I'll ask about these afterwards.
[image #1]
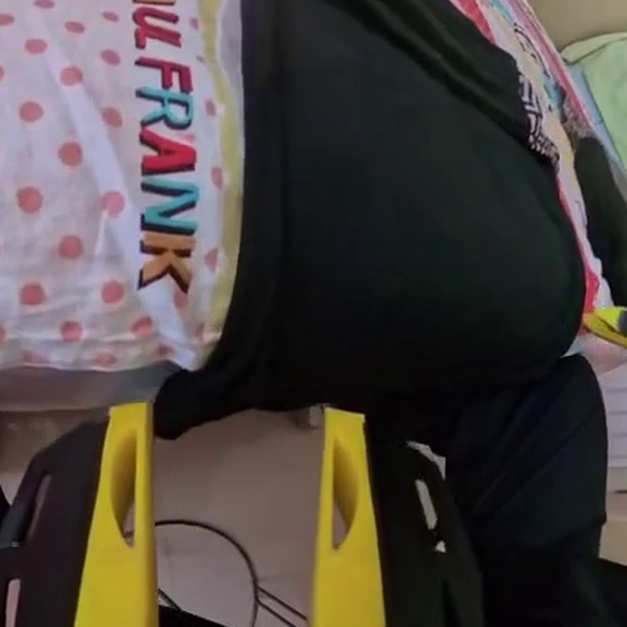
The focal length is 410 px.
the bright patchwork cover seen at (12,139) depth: 0.12 m
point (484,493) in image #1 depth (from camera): 0.50 m
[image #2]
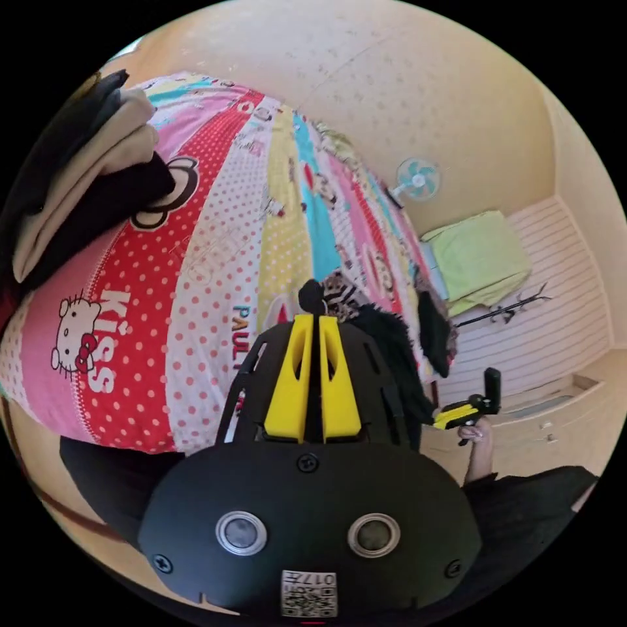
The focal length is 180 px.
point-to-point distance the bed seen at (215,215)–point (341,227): 0.44 m
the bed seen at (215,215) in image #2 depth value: 0.28 m
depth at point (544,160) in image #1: 0.57 m
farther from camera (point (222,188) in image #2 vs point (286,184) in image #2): point (286,184) in image #2
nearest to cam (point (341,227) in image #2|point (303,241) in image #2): point (303,241) in image #2
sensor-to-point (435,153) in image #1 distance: 0.33 m
